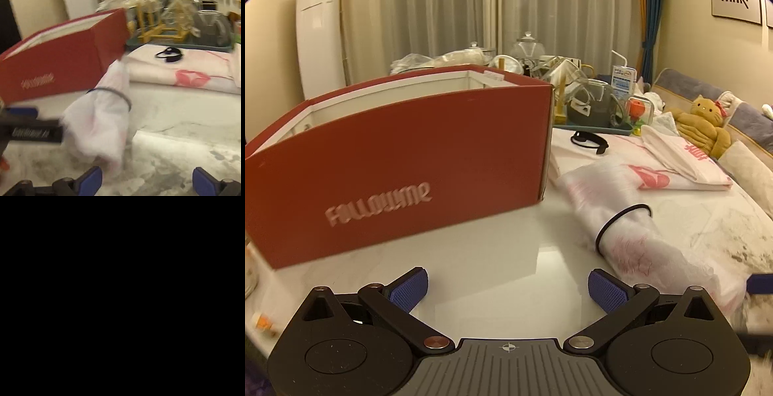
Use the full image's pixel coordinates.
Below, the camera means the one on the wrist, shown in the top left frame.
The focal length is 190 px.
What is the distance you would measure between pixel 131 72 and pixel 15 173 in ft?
0.75

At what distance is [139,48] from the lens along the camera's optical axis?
1.216 feet

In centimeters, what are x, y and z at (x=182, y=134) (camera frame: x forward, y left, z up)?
(19.8, -6.7, -3.9)

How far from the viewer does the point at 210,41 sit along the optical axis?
0.38 metres

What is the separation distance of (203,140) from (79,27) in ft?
1.53

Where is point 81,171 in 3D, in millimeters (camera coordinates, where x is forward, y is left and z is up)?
(187, 43, -76)

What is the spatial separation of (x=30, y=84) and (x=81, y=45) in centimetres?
14.2

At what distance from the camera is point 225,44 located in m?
0.36

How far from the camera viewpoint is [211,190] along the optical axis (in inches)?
3.41

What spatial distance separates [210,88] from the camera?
251mm

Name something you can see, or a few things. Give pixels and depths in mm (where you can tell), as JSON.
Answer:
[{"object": "counter", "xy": [222, 144], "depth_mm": 171}, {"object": "rolled shopping bag", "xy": [101, 119]}]

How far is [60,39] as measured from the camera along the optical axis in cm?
28.8

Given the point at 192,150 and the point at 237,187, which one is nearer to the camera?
the point at 237,187

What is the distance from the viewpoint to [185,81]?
0.27 m

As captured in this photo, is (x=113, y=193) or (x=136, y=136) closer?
(x=113, y=193)

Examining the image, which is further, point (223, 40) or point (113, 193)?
point (223, 40)

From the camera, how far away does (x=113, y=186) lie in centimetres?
16.4

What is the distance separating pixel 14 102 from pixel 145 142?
32.8cm
